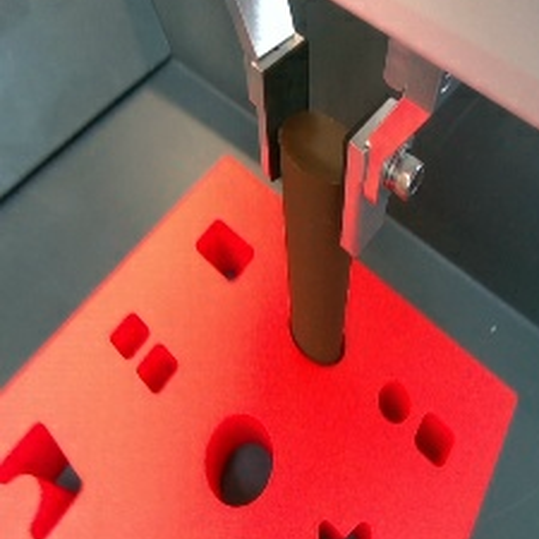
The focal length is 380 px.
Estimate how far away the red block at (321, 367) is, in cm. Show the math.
Physical span ≈ 26.3 cm
Edges: (25, 367), (482, 367)
Apparent span = 482 - 25 = 457 px
Distance from the camera = focal length × physical span / apparent span = 380 × 26.3 / 457 = 21.9 cm
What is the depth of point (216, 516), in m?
0.183
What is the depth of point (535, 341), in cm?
28.2
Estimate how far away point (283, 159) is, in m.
0.138
